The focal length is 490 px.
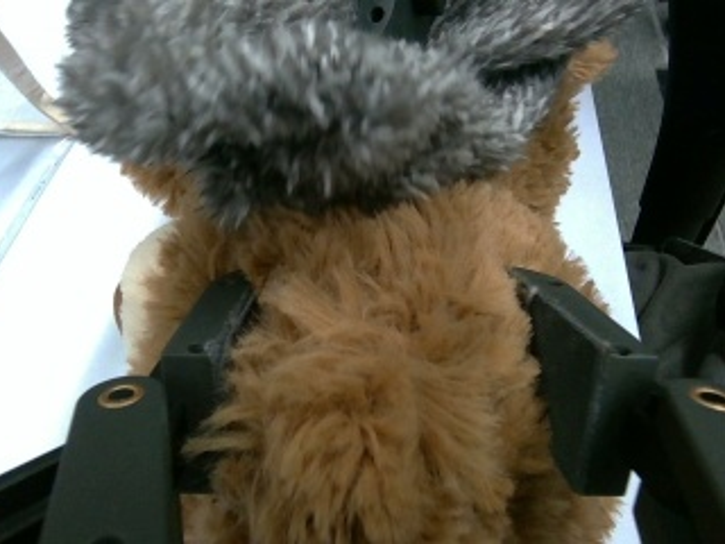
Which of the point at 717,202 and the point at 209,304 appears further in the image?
the point at 717,202

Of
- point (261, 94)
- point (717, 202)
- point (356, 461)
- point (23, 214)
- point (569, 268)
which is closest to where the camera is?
point (356, 461)

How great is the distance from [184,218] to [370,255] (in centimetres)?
4.6

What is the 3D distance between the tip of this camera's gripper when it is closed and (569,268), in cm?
4.6

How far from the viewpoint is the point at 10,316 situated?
21.5 cm

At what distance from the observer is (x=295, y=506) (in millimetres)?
66

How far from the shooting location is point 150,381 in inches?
2.73

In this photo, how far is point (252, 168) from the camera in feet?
0.284

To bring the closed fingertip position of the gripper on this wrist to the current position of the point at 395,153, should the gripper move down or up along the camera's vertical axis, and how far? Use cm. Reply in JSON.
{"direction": "up", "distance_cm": 2.8}

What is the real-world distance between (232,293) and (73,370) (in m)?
0.153

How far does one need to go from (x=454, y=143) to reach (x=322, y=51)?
0.030m

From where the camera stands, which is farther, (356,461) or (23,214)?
(23,214)

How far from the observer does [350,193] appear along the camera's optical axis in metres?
0.093

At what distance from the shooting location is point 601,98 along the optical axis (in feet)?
4.149

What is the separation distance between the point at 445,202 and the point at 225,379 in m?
0.053

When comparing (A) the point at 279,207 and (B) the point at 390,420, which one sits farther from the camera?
(A) the point at 279,207

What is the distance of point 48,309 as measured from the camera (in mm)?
217

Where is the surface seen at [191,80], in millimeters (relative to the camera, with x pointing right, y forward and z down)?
(-33, 92, -36)

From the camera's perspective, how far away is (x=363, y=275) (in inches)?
3.50

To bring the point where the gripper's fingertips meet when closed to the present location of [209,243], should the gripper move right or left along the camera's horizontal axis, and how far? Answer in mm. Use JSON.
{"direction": "left", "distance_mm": 37}

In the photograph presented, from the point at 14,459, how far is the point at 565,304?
0.671 ft

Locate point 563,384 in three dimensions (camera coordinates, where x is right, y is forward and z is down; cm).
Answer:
(3.3, 8.2, 1.8)

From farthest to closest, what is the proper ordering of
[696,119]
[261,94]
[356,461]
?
[696,119], [261,94], [356,461]

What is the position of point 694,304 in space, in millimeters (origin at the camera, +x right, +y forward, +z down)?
(215, 328, 21)

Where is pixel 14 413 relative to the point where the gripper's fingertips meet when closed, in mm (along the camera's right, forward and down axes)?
(-145, 77, 50)

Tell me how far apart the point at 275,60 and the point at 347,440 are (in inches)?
2.67

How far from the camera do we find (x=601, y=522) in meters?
0.086
